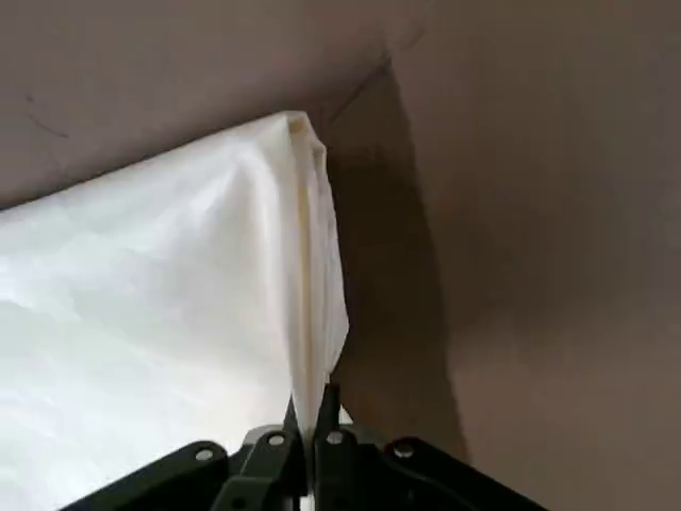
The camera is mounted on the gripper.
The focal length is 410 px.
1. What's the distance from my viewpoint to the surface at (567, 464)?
15.9 cm
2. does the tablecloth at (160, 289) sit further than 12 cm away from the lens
Yes
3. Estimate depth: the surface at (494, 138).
11.7 cm
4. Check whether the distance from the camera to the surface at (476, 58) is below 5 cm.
No
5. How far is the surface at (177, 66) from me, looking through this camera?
13.2 cm
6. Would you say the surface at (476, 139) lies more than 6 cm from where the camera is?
Yes
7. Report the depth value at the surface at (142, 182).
14.8 cm
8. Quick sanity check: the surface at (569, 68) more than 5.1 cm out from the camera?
Yes
